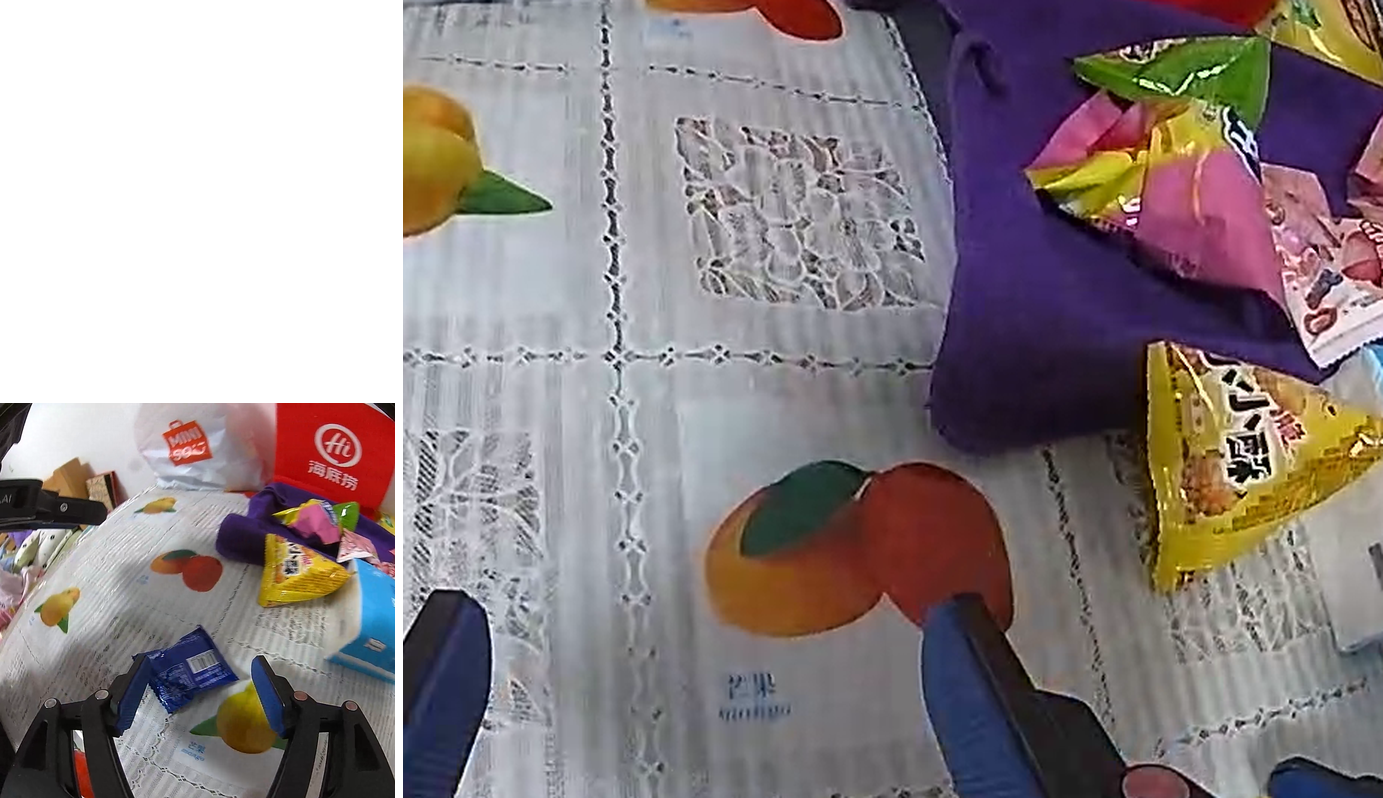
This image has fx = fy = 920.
In three-dimensional space, how far apart are the purple towel located at 1004,296 and the spot at pixel 1235,513?
a. 13.7 cm
b. 9.2 cm
b
In three-dimensional space, how far apart are the spot at pixel 857,563 and the spot at pixel 1100,399?
a. 8.5 cm
b. 24.3 cm
c. 14.4 cm
a
In three-dimensional space, how far apart are the spot at pixel 603,386 and the spot at pixel 920,528?
a. 2.4 cm
b. 1.3 cm
c. 4.7 cm
d. 9.1 cm
d
In three-dimensional space, how far apart are the spot at pixel 996,402 and the spot at pixel 1062,308?
a. 3.1 cm
b. 4.5 cm
a
